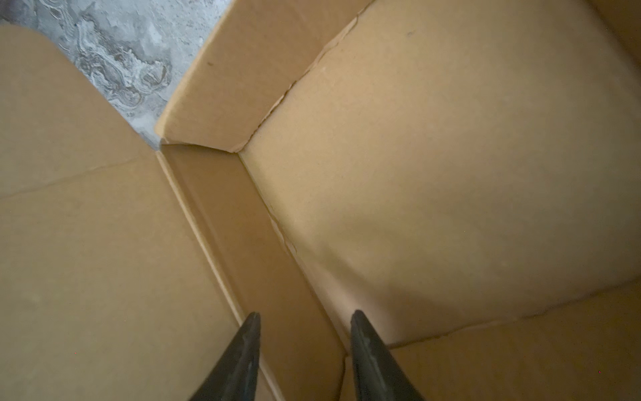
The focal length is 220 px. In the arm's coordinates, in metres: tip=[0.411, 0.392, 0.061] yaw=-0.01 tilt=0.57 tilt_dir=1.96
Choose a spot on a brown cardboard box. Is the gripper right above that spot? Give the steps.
Brown cardboard box: at (428, 191)
Spot straight below the gripper: (320, 287)
Error right in the image: about 0.060 m
Error up in the image: about 0.055 m
Image right, in the arm's axes = (cos(yaw), sin(yaw)) = (cos(-0.01), sin(-0.01)) = (1.000, -0.010)
Image up, in the arm's axes = (-sin(yaw), cos(yaw)) = (0.010, 1.000)
Move = error right * image right + error up * image up = 0.060 * (1.000, -0.010) + 0.055 * (0.010, 1.000) = (0.061, 0.054) m
Goal = tip + move = (0.411, 0.392) + (0.061, 0.054) = (0.472, 0.446) m
Distance to move = sqrt(0.061^2 + 0.054^2) = 0.081 m
Lined up (within 0.02 m)? 0.081 >= 0.02, so no
